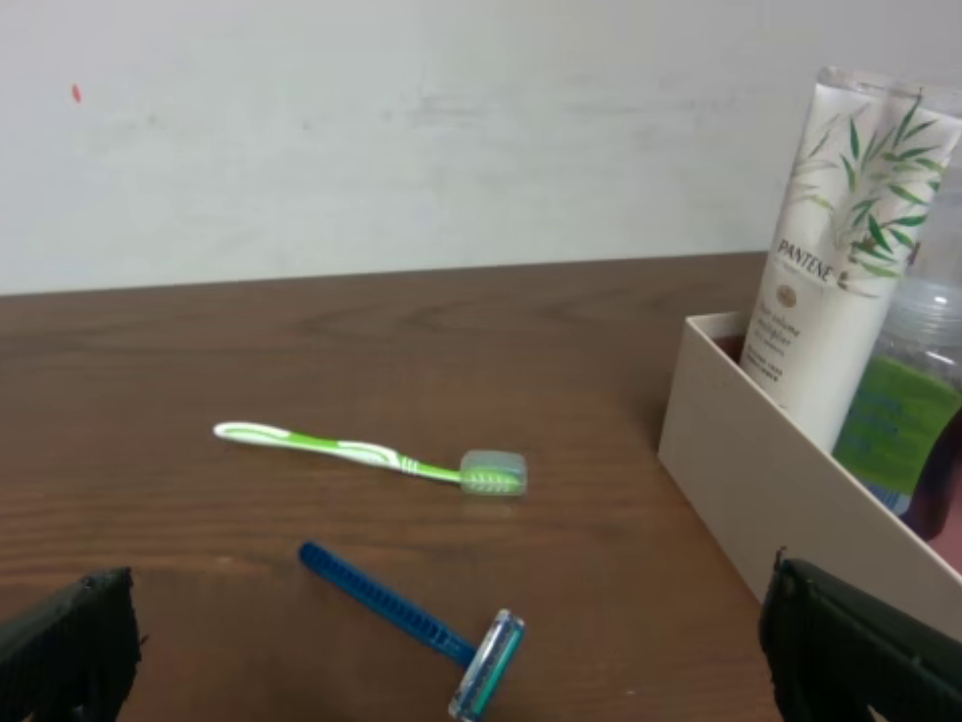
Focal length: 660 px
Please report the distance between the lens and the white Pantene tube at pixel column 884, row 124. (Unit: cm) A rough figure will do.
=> The white Pantene tube at pixel column 884, row 124 has a depth from the camera of 23 centimeters.
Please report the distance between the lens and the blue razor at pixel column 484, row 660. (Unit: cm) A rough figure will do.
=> The blue razor at pixel column 484, row 660 has a depth from the camera of 26 centimeters.
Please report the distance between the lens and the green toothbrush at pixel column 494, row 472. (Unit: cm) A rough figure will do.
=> The green toothbrush at pixel column 494, row 472 has a depth from the camera of 35 centimeters.
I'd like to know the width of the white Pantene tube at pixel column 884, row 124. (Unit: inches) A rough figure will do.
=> The true width of the white Pantene tube at pixel column 884, row 124 is 2 inches.
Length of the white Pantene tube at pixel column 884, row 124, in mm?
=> Measured along its longest side, the white Pantene tube at pixel column 884, row 124 is about 127 millimeters.
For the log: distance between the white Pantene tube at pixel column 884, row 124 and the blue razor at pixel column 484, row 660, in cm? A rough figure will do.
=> The estimated distance from the blue razor at pixel column 484, row 660 to the white Pantene tube at pixel column 884, row 124 is 25 centimeters.
